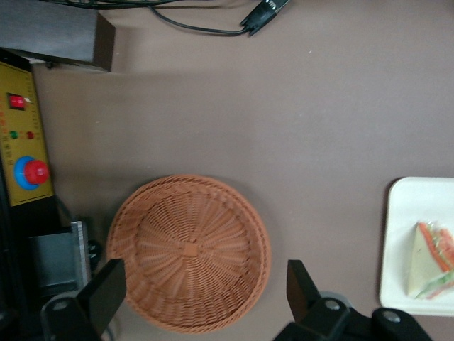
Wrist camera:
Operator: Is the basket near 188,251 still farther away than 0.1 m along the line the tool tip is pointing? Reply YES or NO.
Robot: YES
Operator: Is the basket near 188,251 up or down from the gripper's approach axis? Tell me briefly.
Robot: It's down in the gripper's frame.
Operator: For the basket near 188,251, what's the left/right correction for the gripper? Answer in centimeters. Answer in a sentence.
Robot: The side offset from the fingertips to the basket near 188,251 works out to 6.3 cm to the left.
